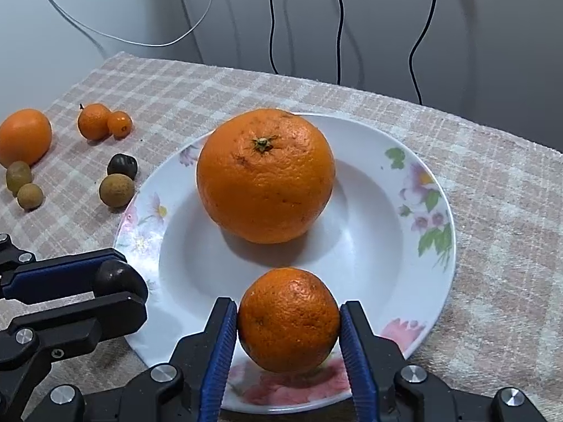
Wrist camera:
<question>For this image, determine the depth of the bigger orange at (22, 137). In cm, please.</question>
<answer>27.4cm.</answer>
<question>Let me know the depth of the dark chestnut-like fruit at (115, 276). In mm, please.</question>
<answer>120mm.</answer>
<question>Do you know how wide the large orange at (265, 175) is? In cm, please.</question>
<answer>6.8cm.</answer>
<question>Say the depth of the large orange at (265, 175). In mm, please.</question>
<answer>152mm.</answer>
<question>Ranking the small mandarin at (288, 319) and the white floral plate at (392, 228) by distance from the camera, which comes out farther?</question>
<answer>The white floral plate.</answer>
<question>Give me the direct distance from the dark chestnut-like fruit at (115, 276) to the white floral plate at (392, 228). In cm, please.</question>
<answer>13.4cm.</answer>
